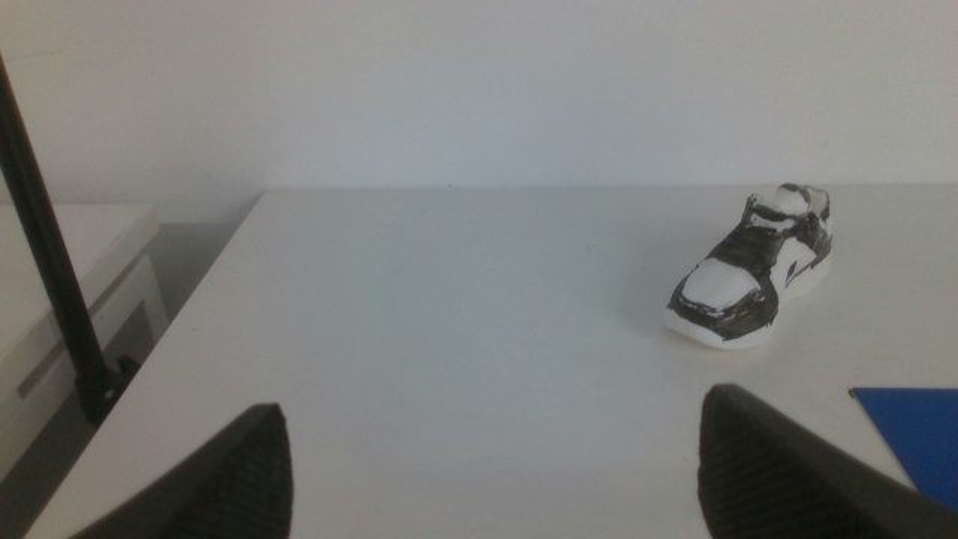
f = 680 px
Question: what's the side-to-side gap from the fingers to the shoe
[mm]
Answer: right by 168

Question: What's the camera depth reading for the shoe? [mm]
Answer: 405

